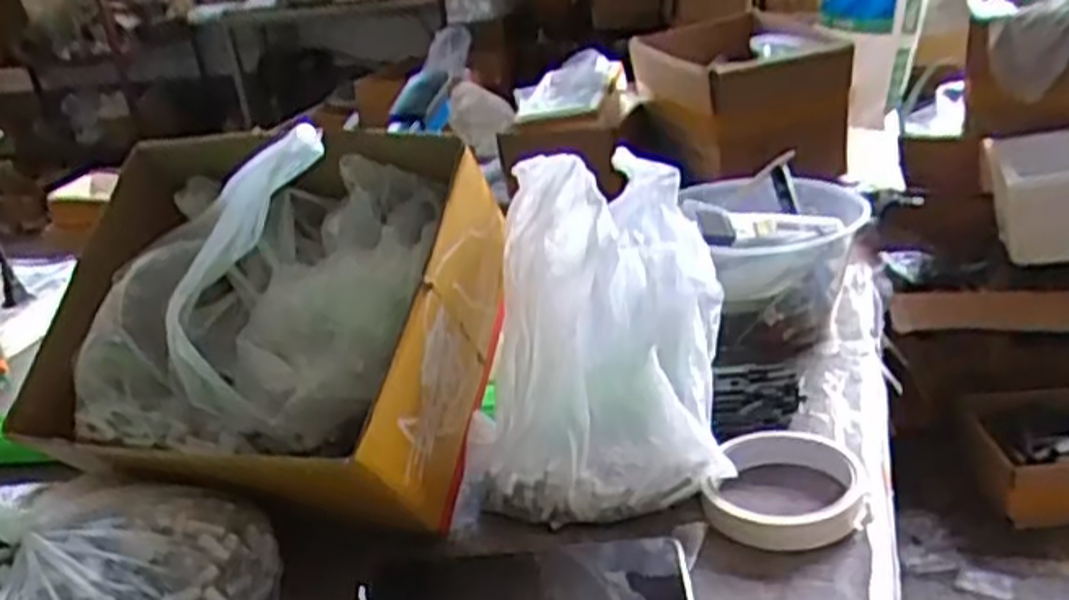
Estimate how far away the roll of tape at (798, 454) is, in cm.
52.5
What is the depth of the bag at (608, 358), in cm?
56.8
